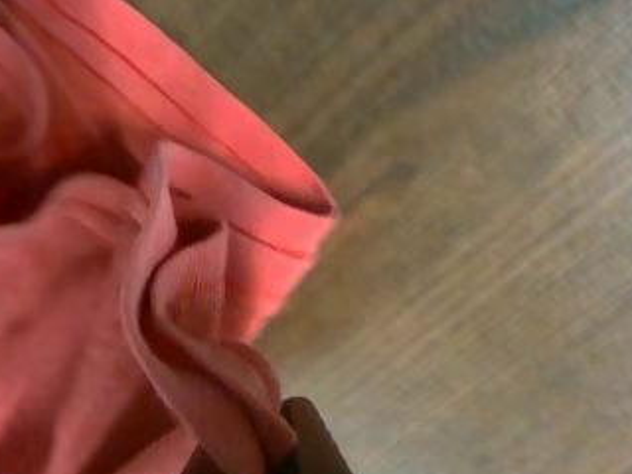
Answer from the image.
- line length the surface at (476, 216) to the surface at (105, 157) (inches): 2.9
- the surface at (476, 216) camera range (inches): 4.8
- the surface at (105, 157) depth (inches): 5.1
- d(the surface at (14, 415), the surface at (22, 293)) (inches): 1.3
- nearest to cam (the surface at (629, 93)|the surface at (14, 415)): surface at (629, 93)
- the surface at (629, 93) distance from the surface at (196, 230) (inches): 3.2
